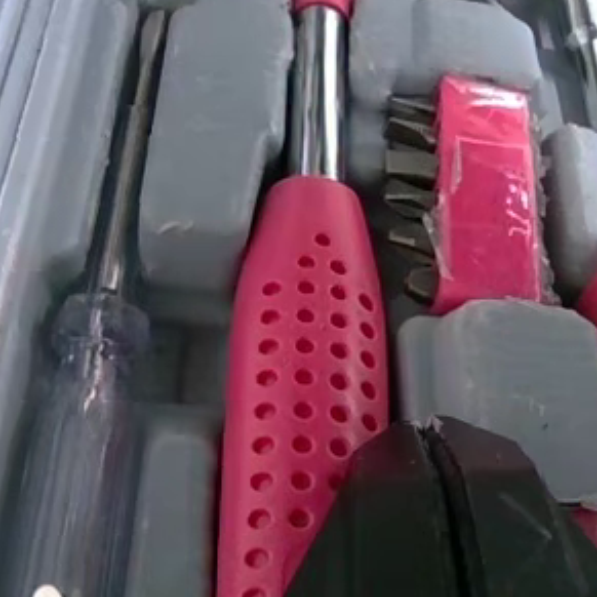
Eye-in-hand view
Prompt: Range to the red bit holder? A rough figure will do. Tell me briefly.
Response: Roughly 13cm from the viewpoint.

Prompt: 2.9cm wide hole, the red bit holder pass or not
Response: yes

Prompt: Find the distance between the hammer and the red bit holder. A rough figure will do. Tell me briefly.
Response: Around 4cm, point to point.

